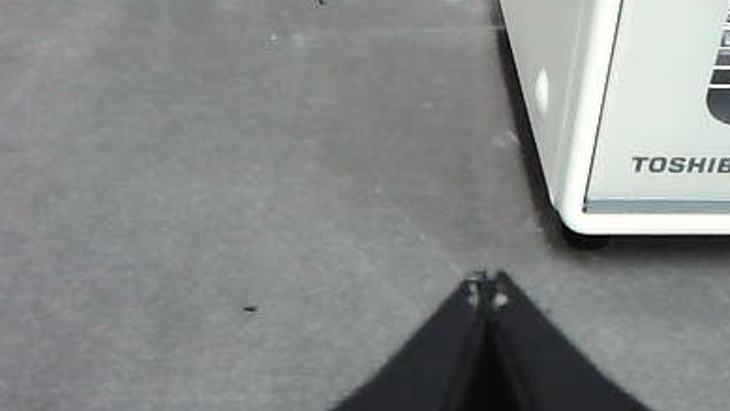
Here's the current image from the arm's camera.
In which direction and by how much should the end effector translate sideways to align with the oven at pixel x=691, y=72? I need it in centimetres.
Something like 6 centimeters right.
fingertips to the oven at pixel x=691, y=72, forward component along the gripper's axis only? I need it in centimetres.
The oven at pixel x=691, y=72 is 14 centimeters ahead.
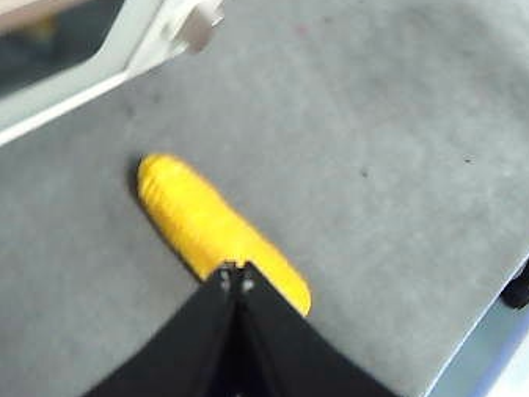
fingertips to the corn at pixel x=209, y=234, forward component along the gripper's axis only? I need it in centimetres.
The corn at pixel x=209, y=234 is 26 centimeters ahead.
